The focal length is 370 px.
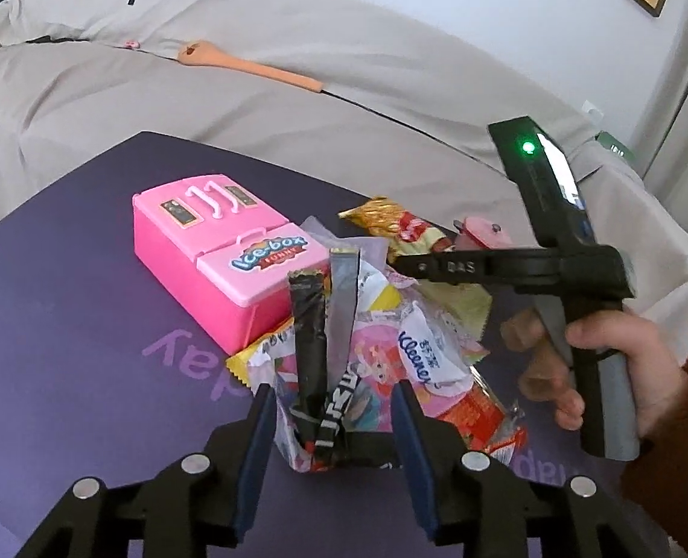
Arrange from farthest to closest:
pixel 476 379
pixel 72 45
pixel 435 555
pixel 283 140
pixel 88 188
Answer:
pixel 72 45, pixel 283 140, pixel 88 188, pixel 476 379, pixel 435 555

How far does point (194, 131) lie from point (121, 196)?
26.0 centimetres

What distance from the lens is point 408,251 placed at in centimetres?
29.4

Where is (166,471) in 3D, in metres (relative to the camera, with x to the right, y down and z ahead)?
(-0.039, 0.042, 0.067)

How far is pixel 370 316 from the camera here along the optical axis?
0.651 feet

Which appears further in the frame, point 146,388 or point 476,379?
point 476,379

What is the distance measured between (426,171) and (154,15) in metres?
0.980

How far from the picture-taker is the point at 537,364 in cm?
20.2

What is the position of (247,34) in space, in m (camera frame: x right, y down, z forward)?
(-0.256, -0.680, 0.833)

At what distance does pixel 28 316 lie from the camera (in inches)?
5.94

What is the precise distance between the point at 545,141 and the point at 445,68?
782 mm

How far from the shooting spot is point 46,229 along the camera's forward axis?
0.203 metres

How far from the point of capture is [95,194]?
0.253 metres

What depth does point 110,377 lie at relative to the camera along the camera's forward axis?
0.150 metres

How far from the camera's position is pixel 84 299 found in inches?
6.94

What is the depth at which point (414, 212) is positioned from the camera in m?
0.499

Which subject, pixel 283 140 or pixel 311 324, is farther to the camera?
pixel 283 140

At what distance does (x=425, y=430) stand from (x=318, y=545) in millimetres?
87

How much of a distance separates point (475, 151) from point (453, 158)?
0.178 m

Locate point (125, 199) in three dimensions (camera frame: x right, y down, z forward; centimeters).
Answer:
(-17.7, -6.8, 26.0)

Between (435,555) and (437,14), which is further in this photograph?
(437,14)

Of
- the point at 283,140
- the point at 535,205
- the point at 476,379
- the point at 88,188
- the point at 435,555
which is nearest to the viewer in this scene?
the point at 435,555

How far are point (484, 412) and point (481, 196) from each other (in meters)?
0.526
